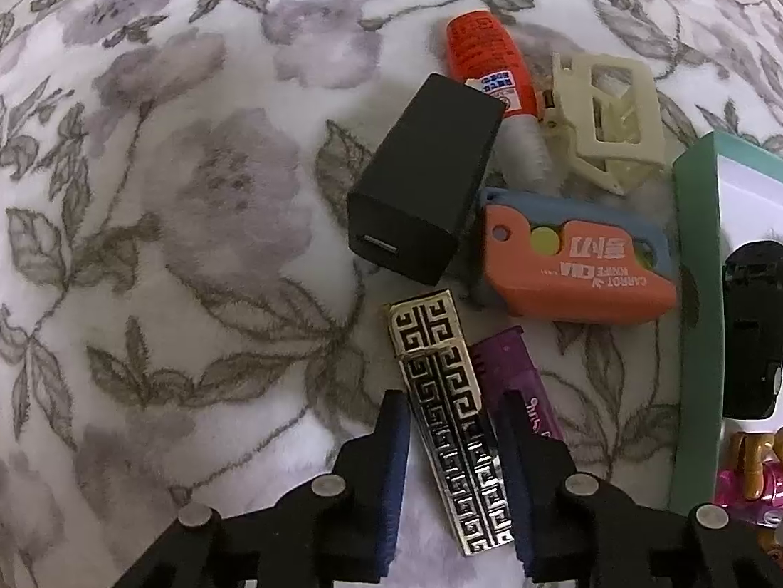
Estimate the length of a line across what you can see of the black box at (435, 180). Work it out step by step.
Real size ≈ 2.9 cm
Edges: (374, 153), (476, 199)
Size in the image = √((476 − 374)² + (199 − 153)²) = 112 px
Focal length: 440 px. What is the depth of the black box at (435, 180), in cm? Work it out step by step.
Distance = focal length × real size / size in the image = 440 × 2.9 / 112 = 11.4 cm
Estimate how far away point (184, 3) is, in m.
0.15
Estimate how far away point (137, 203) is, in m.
0.13
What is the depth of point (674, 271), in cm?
16.0
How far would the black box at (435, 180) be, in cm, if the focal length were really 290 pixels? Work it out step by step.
Distance = focal length × real size / size in the image = 290 × 2.9 / 112 = 7.5 cm
